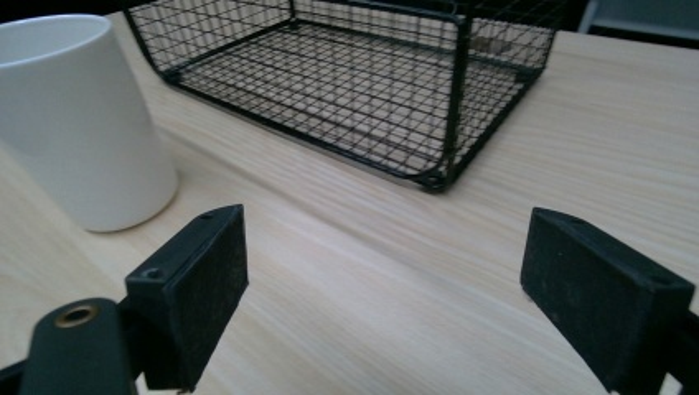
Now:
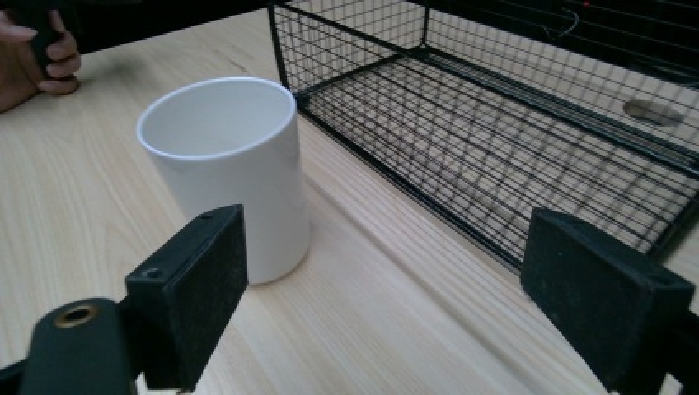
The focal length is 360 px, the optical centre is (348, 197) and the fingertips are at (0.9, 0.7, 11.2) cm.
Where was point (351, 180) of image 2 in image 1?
[224, 132]
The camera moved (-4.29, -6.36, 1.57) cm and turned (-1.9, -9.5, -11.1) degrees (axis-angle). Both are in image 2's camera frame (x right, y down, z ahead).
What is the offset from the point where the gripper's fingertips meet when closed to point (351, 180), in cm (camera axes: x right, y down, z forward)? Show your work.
In image 1: (224, 132)
Lens distortion: small
Corrected for the turn = (224, 132) rotated by (1.9, 9.5, 11.1) degrees = (302, 106)
Disparity in y = 106 - 180 = -74 px
Pixels from centre = 106 - 197 = -91 px
Depth = (focal length * move down - pixels from centre * move ahead) / disparity = (360 * (-6.36) - (-91) * 1.57) / (-74) = (-2289.6 - (-142.87)) / (-74) = -2146.73 / (-74) = 29.0 cm
Right of the camera = (x - centre x) * depth / focal length = (351 - 348) * 29.0 / 360 = 0.2 cm
Down from the camera = (y - centre y) * depth / focal length = (180 - 197) * 29.0 / 360 = -1.4 cm
From the fingertips = (right, down, depth) - fingertips = (0.2, -1.4, 29.0) - (0.9, 0.7, 11.2) = (-0.7, -2.1, 17.8) cm
Between the fingers? no
